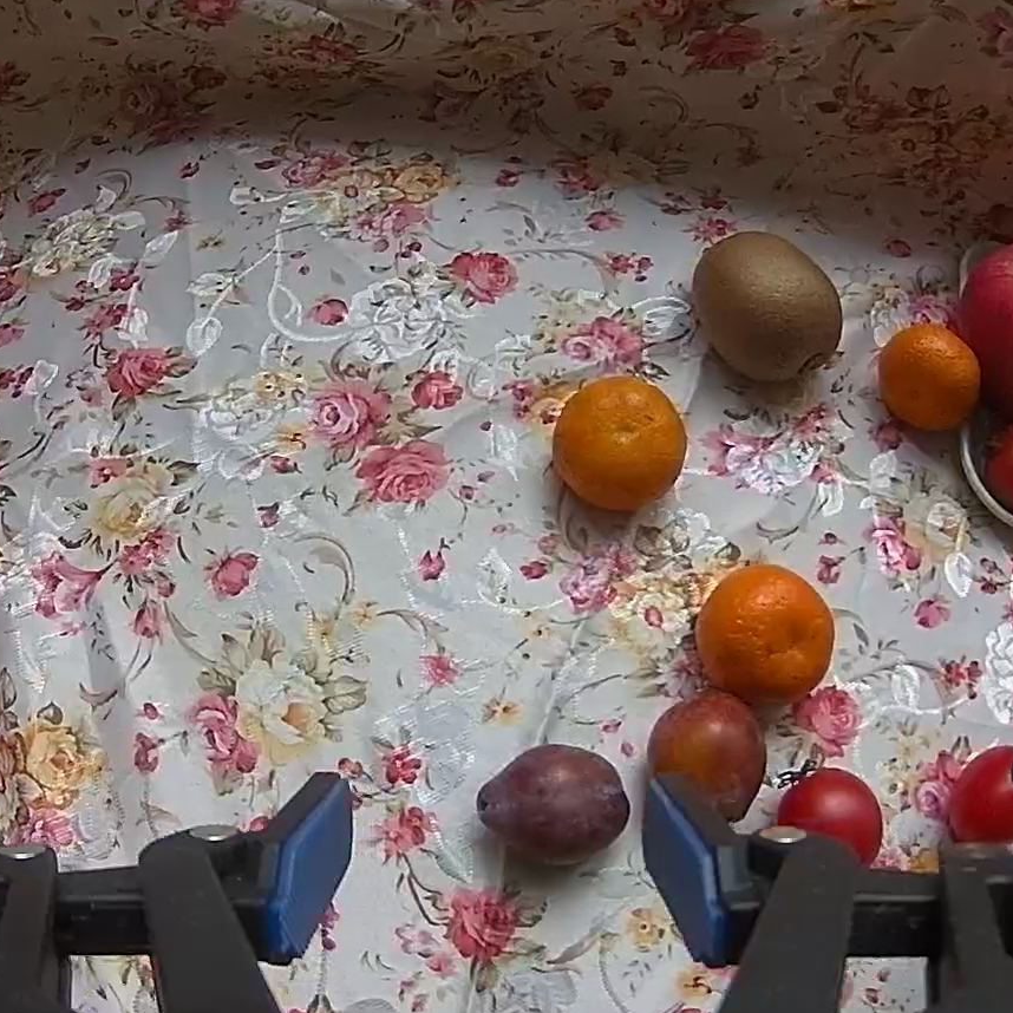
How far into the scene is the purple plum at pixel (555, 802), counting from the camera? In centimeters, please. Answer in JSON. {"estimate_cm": 23.6}
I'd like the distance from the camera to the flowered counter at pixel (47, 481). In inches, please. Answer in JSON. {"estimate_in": 11.2}
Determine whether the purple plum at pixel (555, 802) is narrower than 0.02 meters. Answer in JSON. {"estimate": false}
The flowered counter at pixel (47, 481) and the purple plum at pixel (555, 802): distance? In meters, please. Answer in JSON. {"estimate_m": 0.208}
